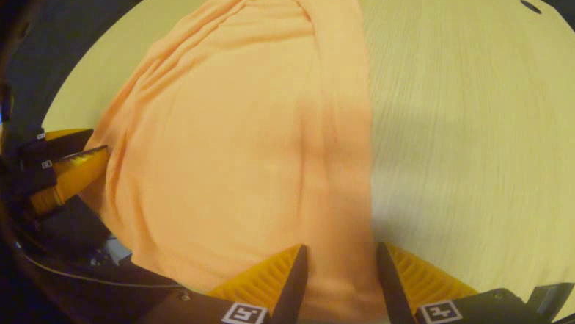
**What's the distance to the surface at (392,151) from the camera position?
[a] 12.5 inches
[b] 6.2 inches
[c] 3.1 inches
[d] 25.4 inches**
b

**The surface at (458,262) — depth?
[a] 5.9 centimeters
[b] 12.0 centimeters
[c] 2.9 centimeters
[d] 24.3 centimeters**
b

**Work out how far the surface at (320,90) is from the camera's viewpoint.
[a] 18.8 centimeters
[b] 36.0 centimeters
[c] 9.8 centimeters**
a

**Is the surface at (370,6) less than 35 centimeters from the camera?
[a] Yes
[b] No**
a

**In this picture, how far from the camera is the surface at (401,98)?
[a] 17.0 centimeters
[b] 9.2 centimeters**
a

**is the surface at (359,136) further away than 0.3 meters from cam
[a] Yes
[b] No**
b

